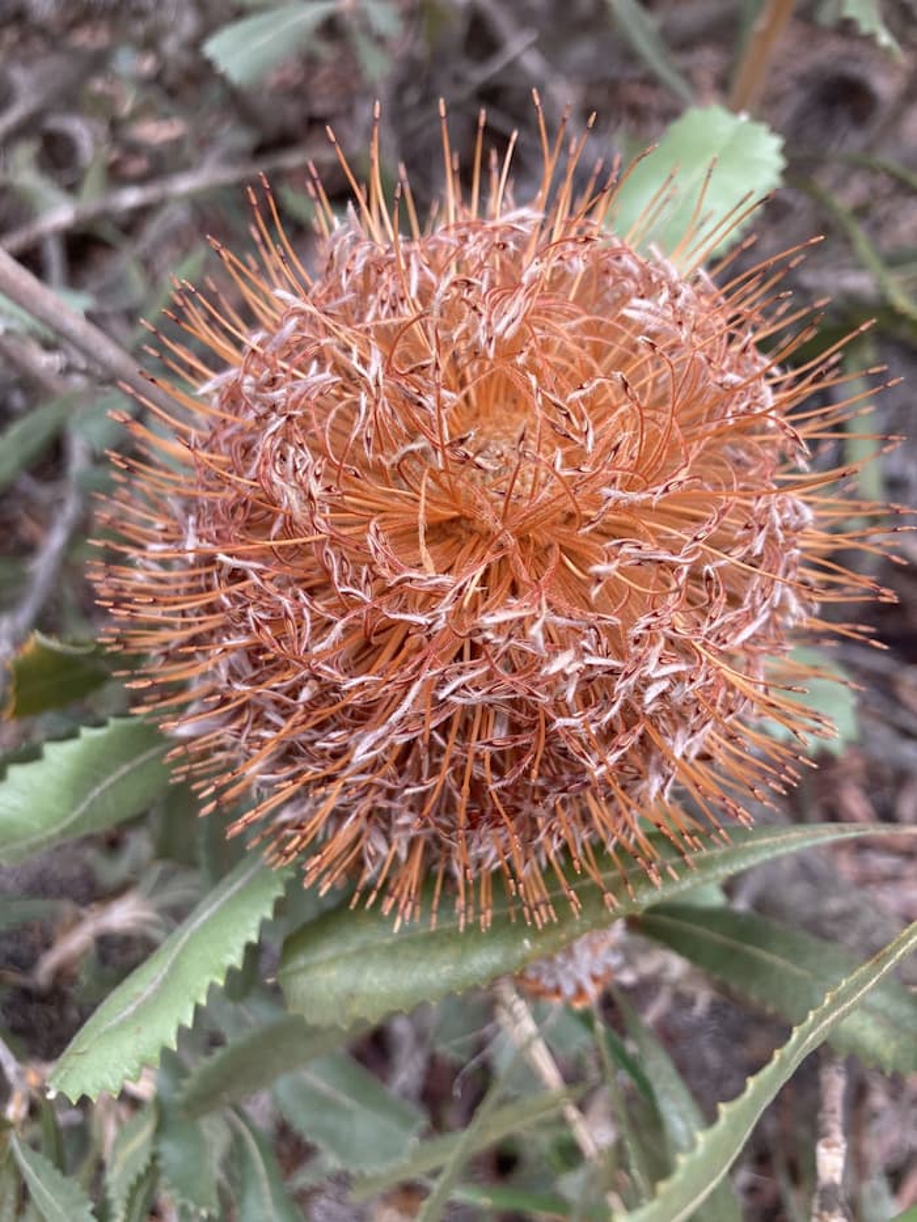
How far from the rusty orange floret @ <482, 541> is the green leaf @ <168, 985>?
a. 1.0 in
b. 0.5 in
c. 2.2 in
c.
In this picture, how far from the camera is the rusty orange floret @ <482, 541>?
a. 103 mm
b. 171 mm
b.
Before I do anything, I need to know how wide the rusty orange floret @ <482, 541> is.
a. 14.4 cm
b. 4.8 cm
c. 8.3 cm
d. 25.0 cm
c.
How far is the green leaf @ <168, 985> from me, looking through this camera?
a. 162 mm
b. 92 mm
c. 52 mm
a.
